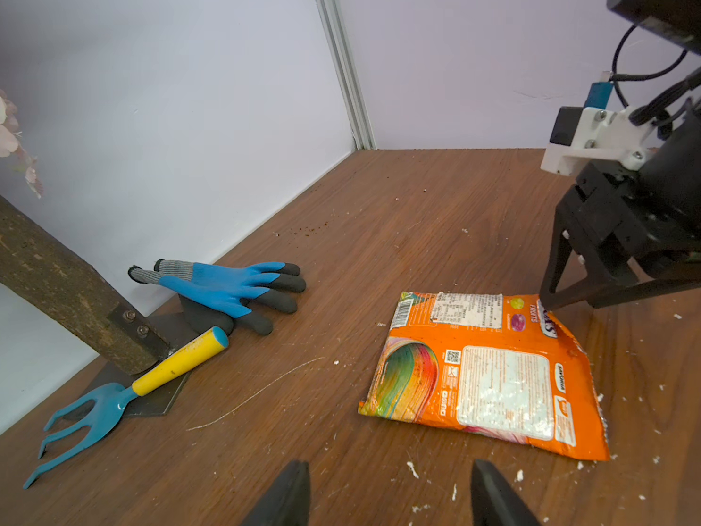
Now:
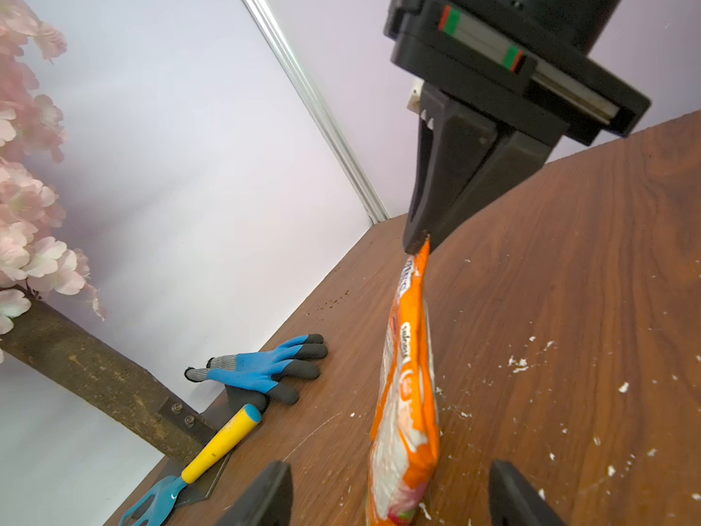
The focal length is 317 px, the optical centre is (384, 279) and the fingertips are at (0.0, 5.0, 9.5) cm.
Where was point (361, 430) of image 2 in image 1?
[346, 380]
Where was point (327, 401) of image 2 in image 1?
[306, 341]
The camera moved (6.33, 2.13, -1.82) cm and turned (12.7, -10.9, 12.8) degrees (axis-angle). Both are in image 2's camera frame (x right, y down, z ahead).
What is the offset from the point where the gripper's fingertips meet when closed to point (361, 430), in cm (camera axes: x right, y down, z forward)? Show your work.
Same point in image 1: (346, 380)
Lens distortion: small
Corrected for the turn = (346, 380) rotated by (-12.7, 10.9, -12.8) degrees = (440, 464)
Shift in x = 440 - 361 = 79 px
Pixels from centre = 440 - 384 = 56 px
Depth = (focal length · move right - pixels from centre · move ahead) / shift = (317 · 6.33 - 56 · (-1.82)) / 79 = (2006.61 - (-101.92)) / 79 = 2108.53 / 79 = 26.7 cm
Right of the camera ≈ -2.0 cm
Down from the camera ≈ 11.8 cm
From the fingertips = (right, down, depth) - fingertips = (-2.0, 11.8, 26.7) - (0.0, 5.0, 9.5) = (-2.0, 6.8, 17.2) cm
Would closing now pinch that exact spot? no
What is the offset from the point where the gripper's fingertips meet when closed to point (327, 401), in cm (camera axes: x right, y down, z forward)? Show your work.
Same point in image 1: (306, 341)
Lens distortion: small
Corrected for the turn = (306, 341) rotated by (-12.7, 10.9, -12.8) degrees = (389, 426)
Shift in x = 389 - 327 = 62 px
Pixels from centre = 389 - 384 = 5 px
Depth = (focal length · move right - pixels from centre · move ahead) / shift = (317 · 6.33 - 5 · (-1.82)) / 62 = (2006.61 - (-9.1)) / 62 = 2015.71 / 62 = 32.5 cm
Right of the camera ≈ -5.9 cm
Down from the camera ≈ 11.6 cm
From the fingertips = (right, down, depth) - fingertips = (-5.9, 11.6, 32.5) - (0.0, 5.0, 9.5) = (-5.9, 6.6, 23.0) cm
Would closing now pinch that exact spot? no
